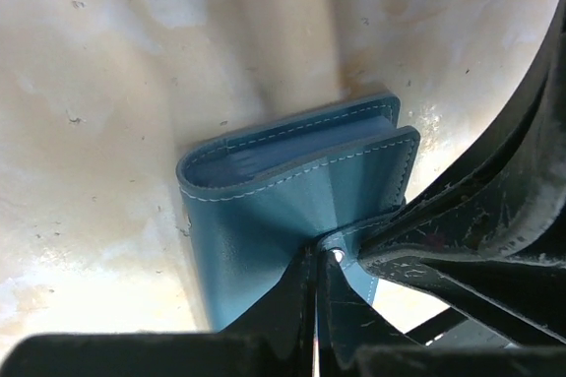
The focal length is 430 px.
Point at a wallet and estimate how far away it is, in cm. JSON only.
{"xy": [291, 181], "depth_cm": 12.3}
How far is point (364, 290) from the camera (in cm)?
17.7
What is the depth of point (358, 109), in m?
0.133
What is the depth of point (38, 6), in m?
0.081
